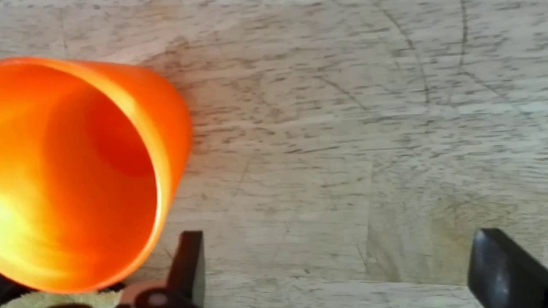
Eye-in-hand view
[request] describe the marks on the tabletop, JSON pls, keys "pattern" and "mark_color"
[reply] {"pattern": "wood grain with short streaks and a few thin curved lines", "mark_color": "brownish grey"}
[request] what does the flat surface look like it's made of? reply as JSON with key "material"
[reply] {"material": "wood or wood-look laminate"}
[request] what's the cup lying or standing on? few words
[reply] a light wood-grain surface
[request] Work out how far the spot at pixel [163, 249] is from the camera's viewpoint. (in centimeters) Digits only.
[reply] 24.8
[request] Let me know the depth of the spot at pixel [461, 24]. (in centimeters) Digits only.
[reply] 21.0
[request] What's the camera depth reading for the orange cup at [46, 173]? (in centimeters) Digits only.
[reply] 20.4
